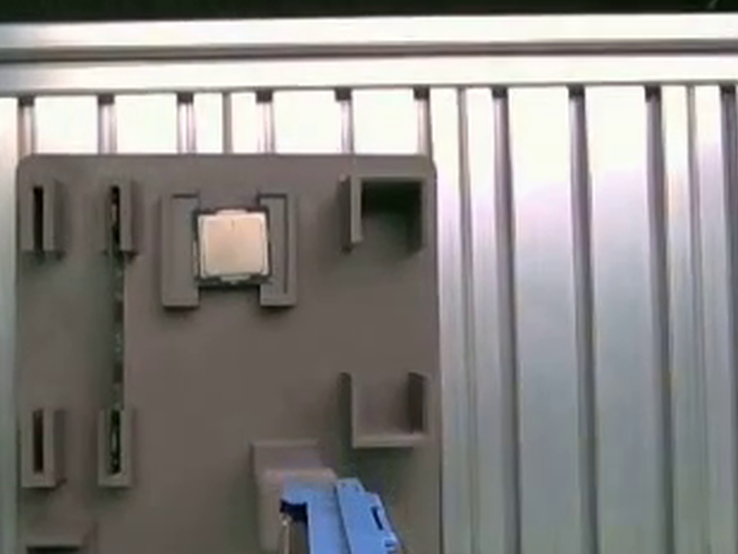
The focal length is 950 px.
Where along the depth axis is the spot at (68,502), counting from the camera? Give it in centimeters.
About 44.2 centimeters.
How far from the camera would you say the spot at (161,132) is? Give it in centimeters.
Depth: 46.7 centimeters.
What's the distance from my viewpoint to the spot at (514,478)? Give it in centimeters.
The spot at (514,478) sits about 48.0 centimeters away.
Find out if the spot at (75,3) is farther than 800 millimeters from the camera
Yes.
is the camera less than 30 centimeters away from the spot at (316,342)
No.
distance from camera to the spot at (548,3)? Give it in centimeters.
Estimated at 133.8 centimeters.
